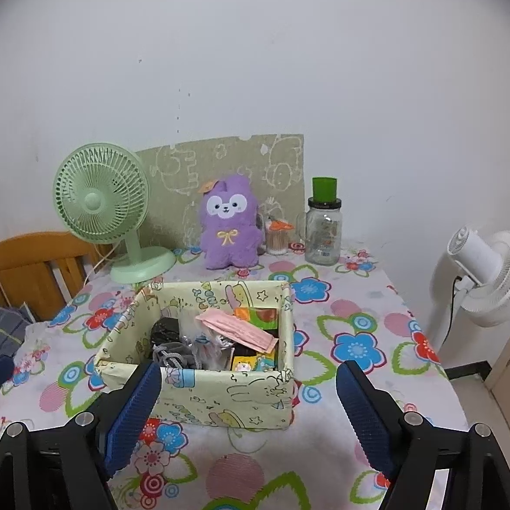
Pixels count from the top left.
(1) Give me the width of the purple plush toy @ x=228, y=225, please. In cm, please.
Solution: roughly 12.5 cm
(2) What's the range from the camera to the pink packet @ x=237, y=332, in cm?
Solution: Approximately 28.9 cm.
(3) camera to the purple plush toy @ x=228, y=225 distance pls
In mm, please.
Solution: About 560 mm.
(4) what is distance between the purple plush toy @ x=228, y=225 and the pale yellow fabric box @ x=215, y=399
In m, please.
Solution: Around 0.408 m.
